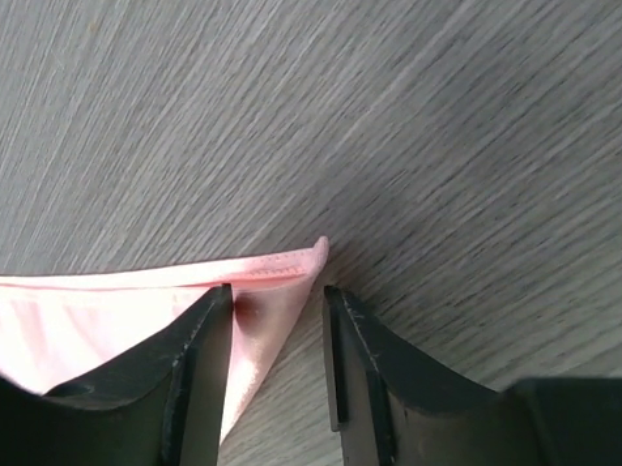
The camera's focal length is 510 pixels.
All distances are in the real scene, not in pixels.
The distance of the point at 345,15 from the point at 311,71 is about 1.7 cm.
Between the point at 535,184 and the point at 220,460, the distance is 15.4 cm.
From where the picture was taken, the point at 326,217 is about 15.2 cm away.
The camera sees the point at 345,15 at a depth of 13.8 cm.
